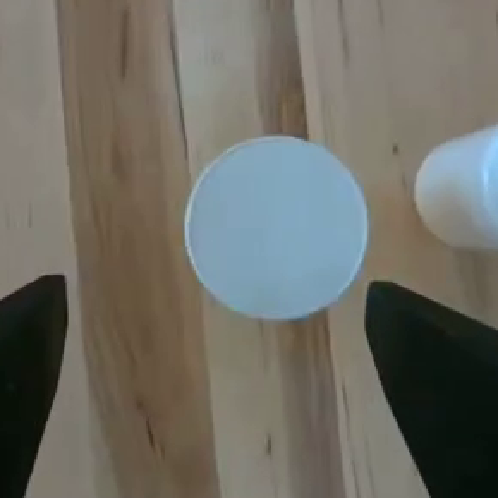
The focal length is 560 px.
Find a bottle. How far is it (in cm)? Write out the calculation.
Position in the image: (275, 225)
Edges: (184, 228), (368, 228)
Apparent span = 368 - 184 = 184 px
Real span ~ 4.4 cm
Depth = focal length * real span / apparent span = 560 * 4.4 / 184 = 13.4 cm
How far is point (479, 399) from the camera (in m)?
0.07
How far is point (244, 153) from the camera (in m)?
0.14
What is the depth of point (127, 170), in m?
0.20
